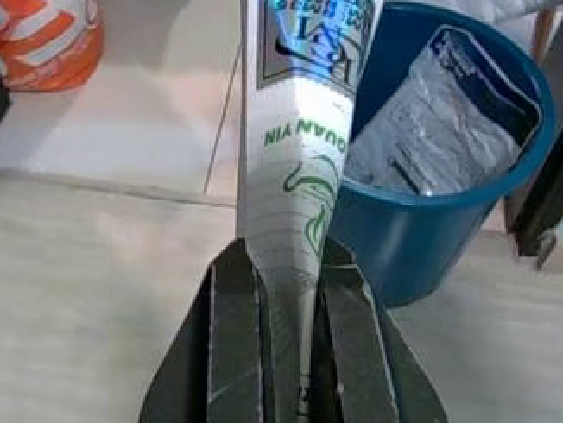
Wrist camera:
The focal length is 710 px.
**Has the spot at pixel [61, 420] got more than 190 cm of space between it and the camera? Write 1 for yes and 0 for no.**
0

**Has the spot at pixel [423, 102] got more than 35 cm of space between it and the camera? Write 1 for yes and 0 for no.**
1

**Has the spot at pixel [306, 416] got more than 20 cm of space between it and the camera? Write 1 for yes and 0 for no.**
0

**Has the spot at pixel [14, 52] got more than 44 cm of space between it and the camera? Write 1 for yes and 0 for no.**
1

**Has the spot at pixel [520, 228] got more than 200 cm of space between it and the camera? Write 1 for yes and 0 for no.**
0

**Has the spot at pixel [95, 349] got more than 40 cm of space between it and the camera? Write 1 for yes and 0 for no.**
1

**how far away is the spot at pixel [90, 218] from the spot at pixel [306, 416]
I need it in cm. Round it. Just the number.**
97

